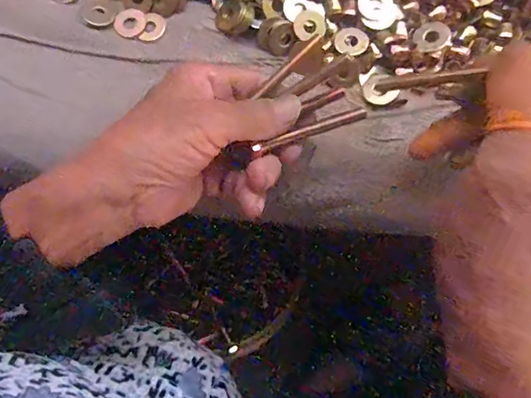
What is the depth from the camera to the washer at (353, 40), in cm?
29.3
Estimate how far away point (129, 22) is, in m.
0.300
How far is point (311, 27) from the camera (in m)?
0.291
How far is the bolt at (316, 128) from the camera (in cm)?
24.4
